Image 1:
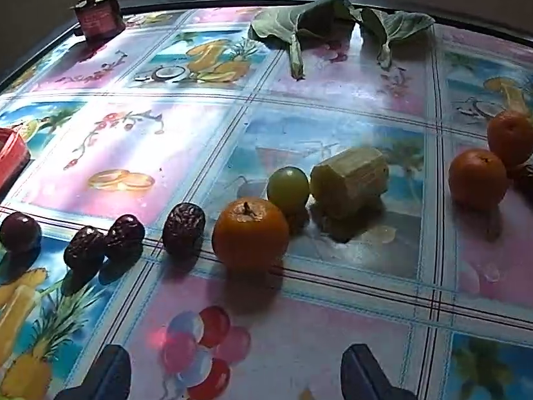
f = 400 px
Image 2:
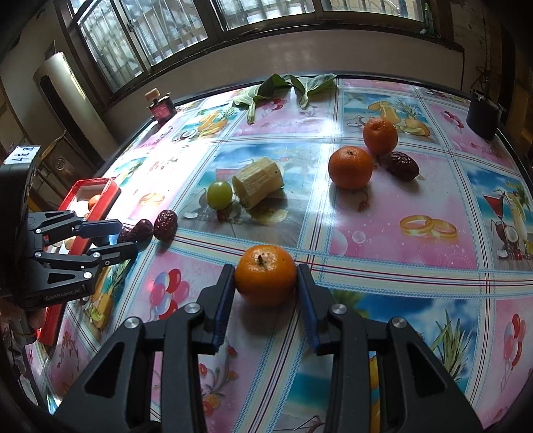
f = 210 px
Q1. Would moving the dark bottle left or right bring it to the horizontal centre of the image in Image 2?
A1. right

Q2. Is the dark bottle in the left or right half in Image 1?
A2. left

